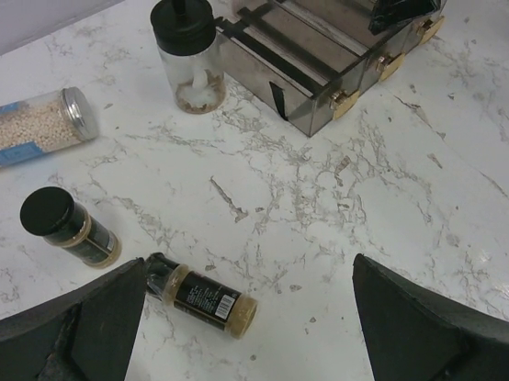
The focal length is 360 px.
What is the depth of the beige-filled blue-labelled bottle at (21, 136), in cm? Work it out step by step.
Real size ~ 6.0 cm
Edges: (13, 103), (28, 159)
Size in pixels = sqrt((28 - 13)**2 + (159 - 103)**2) = 58 px
Distance = focal length * real size / size in pixels = 360 * 6.0 / 58 = 37.2 cm
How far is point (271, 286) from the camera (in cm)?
34.7
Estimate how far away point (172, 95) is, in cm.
44.7
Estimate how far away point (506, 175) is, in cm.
38.3
